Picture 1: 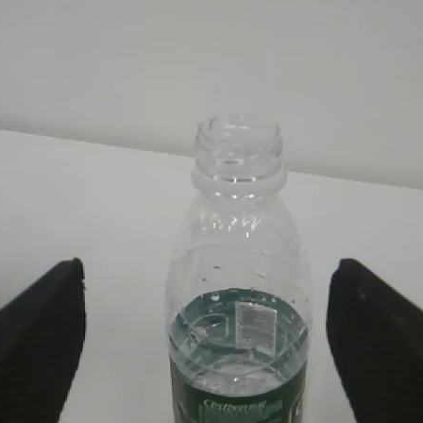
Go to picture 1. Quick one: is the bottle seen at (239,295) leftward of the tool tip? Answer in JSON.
{"estimate": false}

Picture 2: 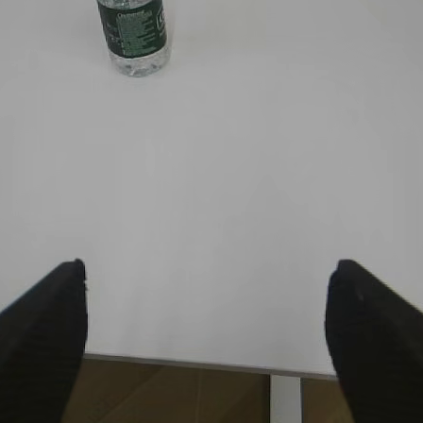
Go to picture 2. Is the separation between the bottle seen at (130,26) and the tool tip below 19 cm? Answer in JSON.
{"estimate": false}

